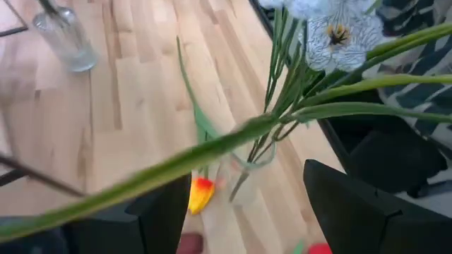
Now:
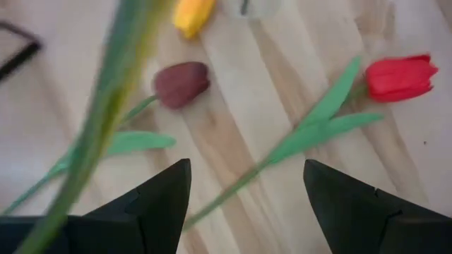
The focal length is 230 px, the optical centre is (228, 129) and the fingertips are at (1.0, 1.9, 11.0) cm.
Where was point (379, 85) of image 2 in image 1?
out of view
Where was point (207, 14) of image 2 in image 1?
[208, 202]
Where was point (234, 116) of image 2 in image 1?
out of view
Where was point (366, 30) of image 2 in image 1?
[307, 218]
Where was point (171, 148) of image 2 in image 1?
out of view
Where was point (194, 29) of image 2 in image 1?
[198, 210]
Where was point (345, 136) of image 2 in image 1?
out of view
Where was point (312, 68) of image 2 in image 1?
[273, 244]
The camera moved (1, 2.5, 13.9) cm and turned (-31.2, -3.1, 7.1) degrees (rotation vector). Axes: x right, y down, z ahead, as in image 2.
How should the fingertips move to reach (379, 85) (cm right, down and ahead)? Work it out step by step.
Same point in image 1: out of view, so can't triangulate
Depth by eye ≈ 20.1 cm
Right of the camera ≈ 13.4 cm
Down from the camera ≈ -3.8 cm
Offset = (right, down, depth) - fingertips = (13.4, -3.8, 20.1) - (1.0, 1.9, 11.0) = (12.4, -5.7, 9.1) cm
Is that point where the fingertips would close? no
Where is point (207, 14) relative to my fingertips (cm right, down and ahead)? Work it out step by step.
Same point in image 1: (208, 202)
Lens distortion: small
Without the rotation = (208, 202) rotated by (31.2, 3.1, -7.1) degrees = (222, 75)
Parallax in y = 75 - 14 = 61 px
Pixels from centre = 75 - 129 = -54 px
Depth = (focal length · move down - pixels from centre · move ahead) / parallax = (230 · 2.5 - (-54) · 13.9) / 61 = (575 - (-750.6)) / 61 = 1325.6 / 61 = 21.7 cm
Right of the camera = (x - centre x) · depth / focal length = (207 - 228) · 21.7 / 230 = -2.0 cm
Down from the camera = (y - centre y) · depth / focal length = (14 - 129) · 21.7 / 230 = -10.8 cm
Offset = (right, down, depth) - fingertips = (-2.0, -10.8, 21.7) - (1.0, 1.9, 11.0) = (-3.0, -12.7, 10.7) cm
Is that point where the fingertips would close? no
